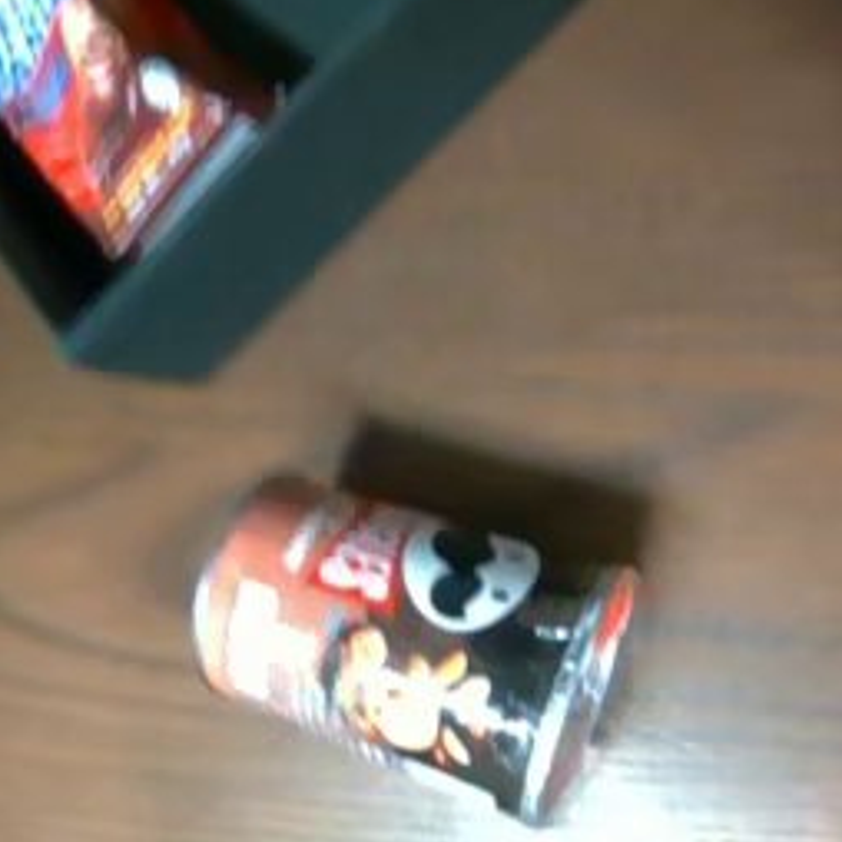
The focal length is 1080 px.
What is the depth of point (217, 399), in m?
0.360
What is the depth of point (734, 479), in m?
0.295
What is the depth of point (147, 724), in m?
0.377
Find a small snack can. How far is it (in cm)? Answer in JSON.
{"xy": [392, 624], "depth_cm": 26.8}
